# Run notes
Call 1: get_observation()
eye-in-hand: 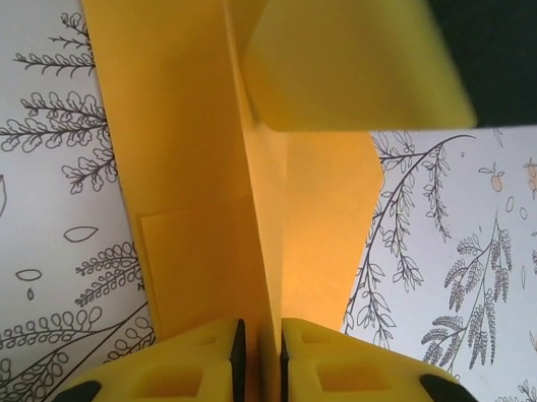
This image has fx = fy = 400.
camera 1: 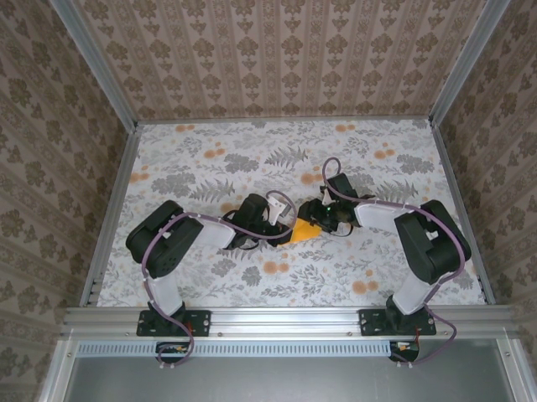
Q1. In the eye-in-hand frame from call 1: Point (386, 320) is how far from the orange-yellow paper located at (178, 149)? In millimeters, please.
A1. 86 mm.

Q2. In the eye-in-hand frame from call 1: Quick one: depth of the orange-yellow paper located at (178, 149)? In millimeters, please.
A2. 102 mm.

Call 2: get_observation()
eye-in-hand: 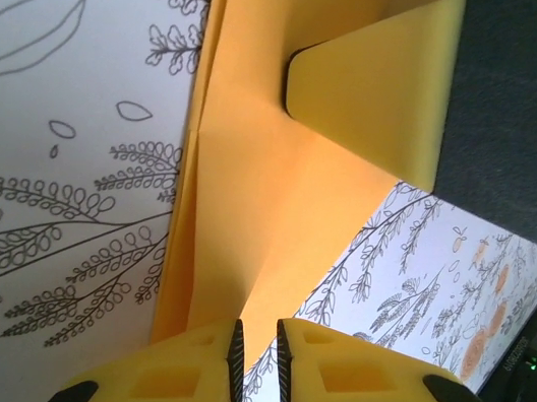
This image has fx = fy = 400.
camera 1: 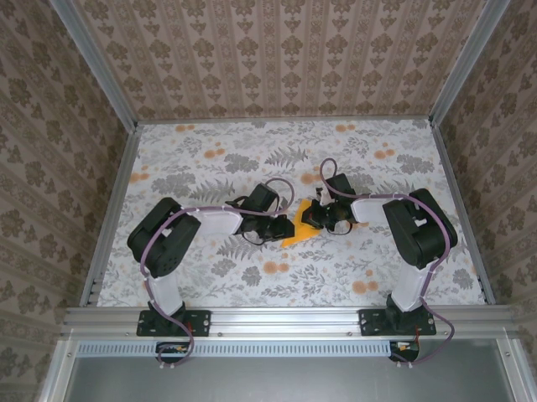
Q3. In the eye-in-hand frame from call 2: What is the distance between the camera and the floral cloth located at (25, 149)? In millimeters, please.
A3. 62 mm.

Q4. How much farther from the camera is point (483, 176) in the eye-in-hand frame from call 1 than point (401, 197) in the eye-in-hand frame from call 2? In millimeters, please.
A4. 35 mm.

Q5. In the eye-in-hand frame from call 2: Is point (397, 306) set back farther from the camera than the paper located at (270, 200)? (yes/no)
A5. Yes.

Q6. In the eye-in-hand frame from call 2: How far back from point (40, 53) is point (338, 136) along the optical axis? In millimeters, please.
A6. 25 mm.

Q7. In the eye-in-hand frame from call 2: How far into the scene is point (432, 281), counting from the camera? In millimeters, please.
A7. 195 mm.

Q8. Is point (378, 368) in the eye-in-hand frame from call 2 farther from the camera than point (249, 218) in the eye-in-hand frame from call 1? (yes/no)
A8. No.

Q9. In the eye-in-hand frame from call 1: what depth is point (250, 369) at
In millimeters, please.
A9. 92 mm.

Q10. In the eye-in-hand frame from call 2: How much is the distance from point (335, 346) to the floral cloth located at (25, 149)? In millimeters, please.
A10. 64 mm.

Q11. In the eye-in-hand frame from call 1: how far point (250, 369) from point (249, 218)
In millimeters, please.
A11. 36 mm.

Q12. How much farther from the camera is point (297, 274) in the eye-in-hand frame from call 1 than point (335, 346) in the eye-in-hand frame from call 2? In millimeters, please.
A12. 41 mm.

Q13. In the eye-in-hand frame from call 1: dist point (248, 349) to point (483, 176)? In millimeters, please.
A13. 148 mm.

